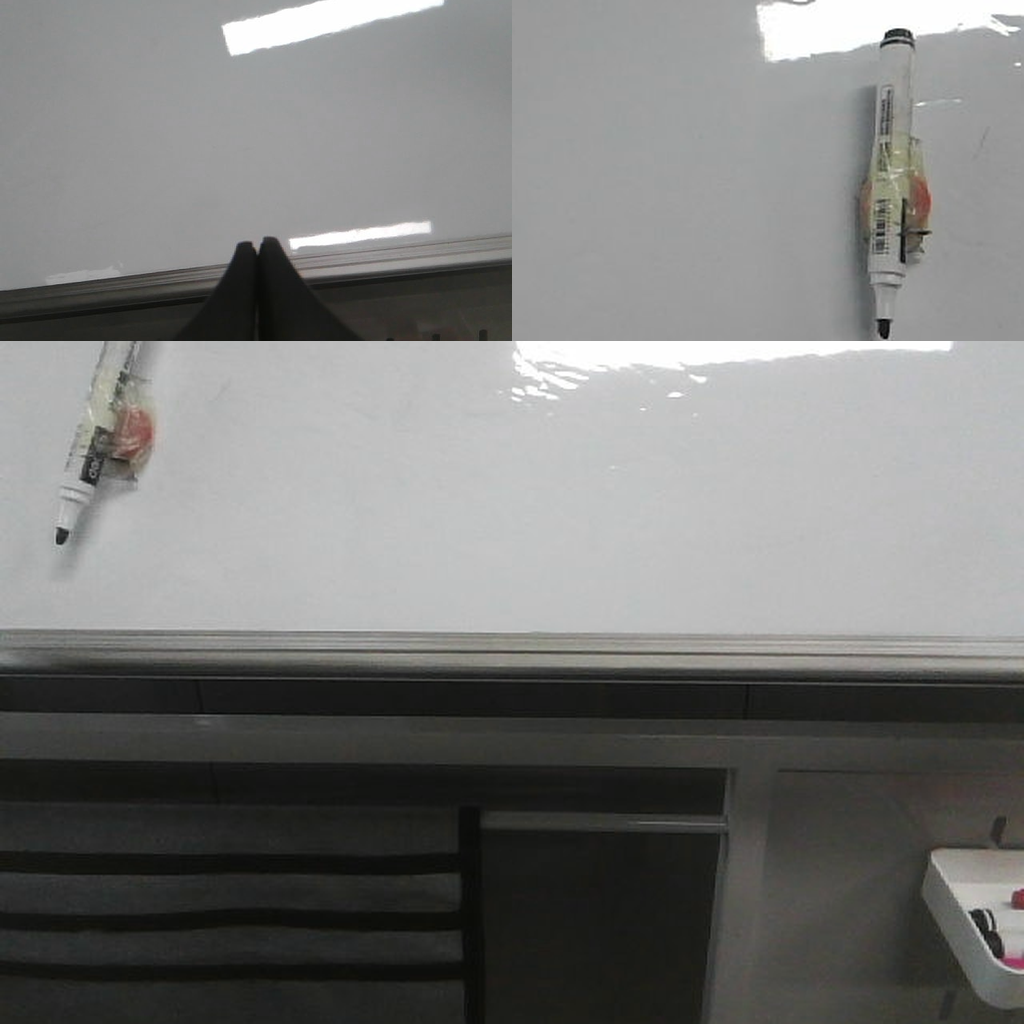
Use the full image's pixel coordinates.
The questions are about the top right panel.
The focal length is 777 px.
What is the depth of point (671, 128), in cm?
36.6
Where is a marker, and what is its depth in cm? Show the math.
Location: (896, 205)
Edges: (886, 337), (894, 31)
Span in the image = √((894 − 886)² + (337 − 31)²) = 306 px
Physical span ≈ 13.6 cm
Depth = focal length × physical span / span in the image = 777 × 13.6 / 306 = 34.5 cm
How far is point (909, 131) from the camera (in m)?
0.336
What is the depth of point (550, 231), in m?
0.353
